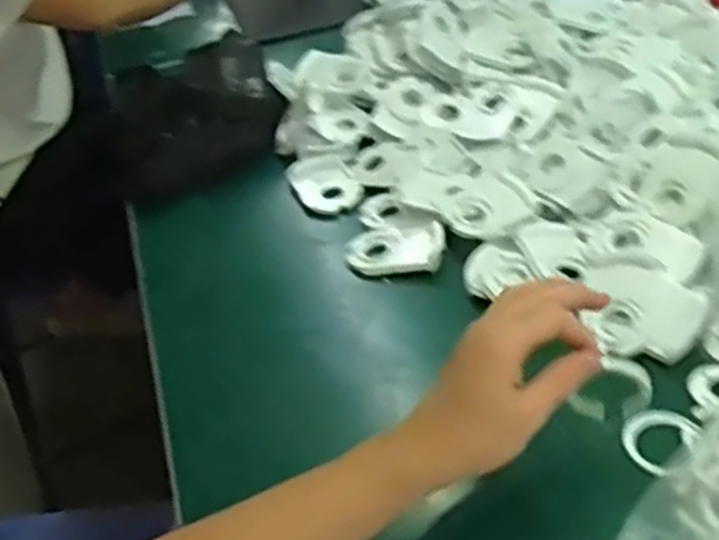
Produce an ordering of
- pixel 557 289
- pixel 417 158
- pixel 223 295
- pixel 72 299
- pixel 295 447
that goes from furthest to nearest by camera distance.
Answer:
pixel 72 299, pixel 417 158, pixel 223 295, pixel 295 447, pixel 557 289

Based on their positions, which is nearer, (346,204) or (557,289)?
(557,289)

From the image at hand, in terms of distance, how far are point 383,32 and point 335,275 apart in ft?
1.23

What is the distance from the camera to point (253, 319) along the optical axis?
743 millimetres

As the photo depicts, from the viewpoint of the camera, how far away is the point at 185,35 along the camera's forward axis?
1.29m

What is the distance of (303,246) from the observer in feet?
2.68

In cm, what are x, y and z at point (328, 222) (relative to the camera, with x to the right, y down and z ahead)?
(-3.0, -4.6, 83.5)

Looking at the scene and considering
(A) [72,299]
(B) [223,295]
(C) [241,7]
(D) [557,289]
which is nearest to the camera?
(D) [557,289]

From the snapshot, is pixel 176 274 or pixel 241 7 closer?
pixel 176 274

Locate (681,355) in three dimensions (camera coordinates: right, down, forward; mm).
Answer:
(234, 62, 635)

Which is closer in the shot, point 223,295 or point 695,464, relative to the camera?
point 695,464

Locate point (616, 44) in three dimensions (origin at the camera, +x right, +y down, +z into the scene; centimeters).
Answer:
(27.5, -24.2, 92.6)

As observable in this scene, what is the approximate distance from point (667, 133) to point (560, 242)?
160 millimetres

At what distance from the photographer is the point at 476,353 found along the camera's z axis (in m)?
0.51

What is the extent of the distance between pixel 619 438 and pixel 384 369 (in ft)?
0.59

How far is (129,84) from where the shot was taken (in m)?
1.04

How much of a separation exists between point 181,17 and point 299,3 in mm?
217

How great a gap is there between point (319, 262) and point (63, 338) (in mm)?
1252

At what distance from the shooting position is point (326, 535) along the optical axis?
484 millimetres

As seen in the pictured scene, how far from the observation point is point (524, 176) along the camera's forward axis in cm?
81.6

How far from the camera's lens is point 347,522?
48.8 cm

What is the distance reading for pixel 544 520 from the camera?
1.913 ft

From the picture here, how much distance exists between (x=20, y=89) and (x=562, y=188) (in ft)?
2.71
